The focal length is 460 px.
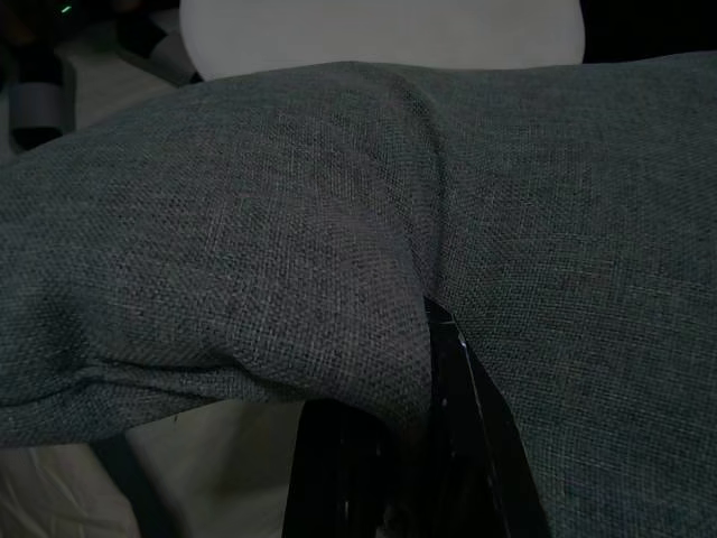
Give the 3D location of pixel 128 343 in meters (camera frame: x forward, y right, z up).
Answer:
(0.067, -0.034, -0.011)

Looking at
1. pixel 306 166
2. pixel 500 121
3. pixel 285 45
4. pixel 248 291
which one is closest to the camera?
pixel 248 291

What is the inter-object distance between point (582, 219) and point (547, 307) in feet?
0.081

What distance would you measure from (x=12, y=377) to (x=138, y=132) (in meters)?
0.052

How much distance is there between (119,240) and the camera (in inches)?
2.76

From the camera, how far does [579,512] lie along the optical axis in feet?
0.248

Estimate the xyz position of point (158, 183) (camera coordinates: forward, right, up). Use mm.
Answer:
(79, -35, 15)

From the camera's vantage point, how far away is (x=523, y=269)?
10.3 centimetres

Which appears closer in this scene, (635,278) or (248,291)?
(248,291)

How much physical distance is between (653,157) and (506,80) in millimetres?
48

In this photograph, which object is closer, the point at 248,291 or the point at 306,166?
the point at 248,291

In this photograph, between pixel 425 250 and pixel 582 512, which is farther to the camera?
pixel 425 250

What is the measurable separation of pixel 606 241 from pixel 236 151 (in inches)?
3.22

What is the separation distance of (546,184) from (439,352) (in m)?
0.062

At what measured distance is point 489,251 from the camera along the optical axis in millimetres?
107

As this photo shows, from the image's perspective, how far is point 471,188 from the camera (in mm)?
114

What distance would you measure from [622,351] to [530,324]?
0.058ft

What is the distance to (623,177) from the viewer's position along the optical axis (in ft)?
0.365

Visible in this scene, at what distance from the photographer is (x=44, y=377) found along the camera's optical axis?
6.9cm

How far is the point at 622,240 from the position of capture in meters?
0.101

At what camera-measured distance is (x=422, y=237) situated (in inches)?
4.13

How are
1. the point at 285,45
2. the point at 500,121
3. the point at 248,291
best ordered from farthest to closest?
the point at 285,45, the point at 500,121, the point at 248,291

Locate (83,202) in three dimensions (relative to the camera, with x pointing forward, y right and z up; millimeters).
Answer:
(76, -47, 11)
